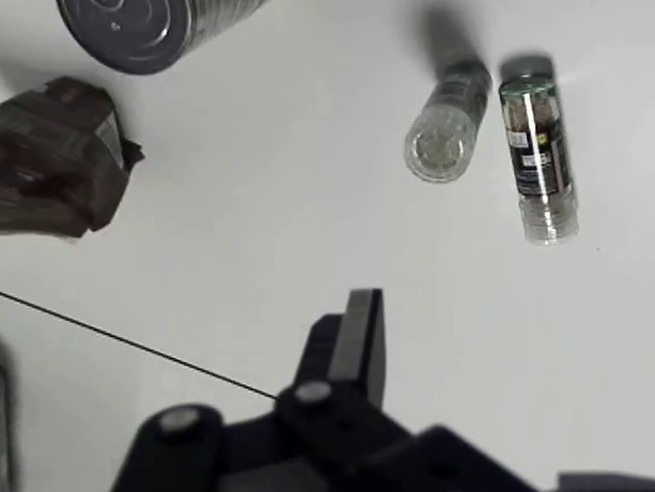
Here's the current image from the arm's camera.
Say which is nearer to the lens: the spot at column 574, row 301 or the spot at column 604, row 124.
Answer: the spot at column 604, row 124
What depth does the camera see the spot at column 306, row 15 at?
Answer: 23.0 inches
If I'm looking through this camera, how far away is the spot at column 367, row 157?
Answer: 24.9 inches
